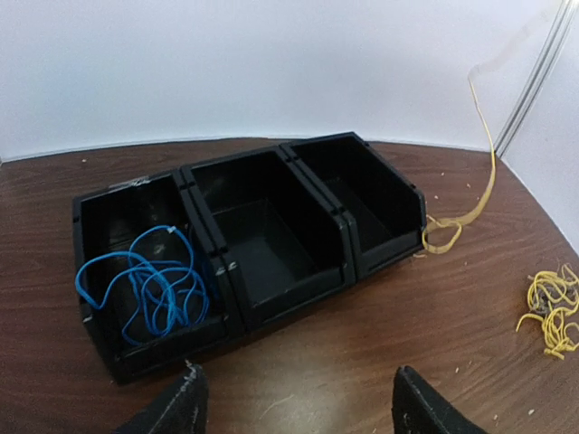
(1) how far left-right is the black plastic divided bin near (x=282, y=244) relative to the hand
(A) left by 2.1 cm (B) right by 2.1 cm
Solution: A
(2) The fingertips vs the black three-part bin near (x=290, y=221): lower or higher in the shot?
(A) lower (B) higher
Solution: A
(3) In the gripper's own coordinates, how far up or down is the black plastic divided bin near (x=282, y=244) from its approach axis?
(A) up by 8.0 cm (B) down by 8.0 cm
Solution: B
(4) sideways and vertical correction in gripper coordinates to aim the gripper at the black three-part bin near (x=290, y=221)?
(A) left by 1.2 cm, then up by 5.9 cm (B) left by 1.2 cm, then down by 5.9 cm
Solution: B
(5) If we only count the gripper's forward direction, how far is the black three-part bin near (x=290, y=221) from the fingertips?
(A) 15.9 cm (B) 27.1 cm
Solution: B
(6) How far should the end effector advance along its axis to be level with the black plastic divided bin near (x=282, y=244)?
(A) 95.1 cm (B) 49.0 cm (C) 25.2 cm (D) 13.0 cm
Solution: C
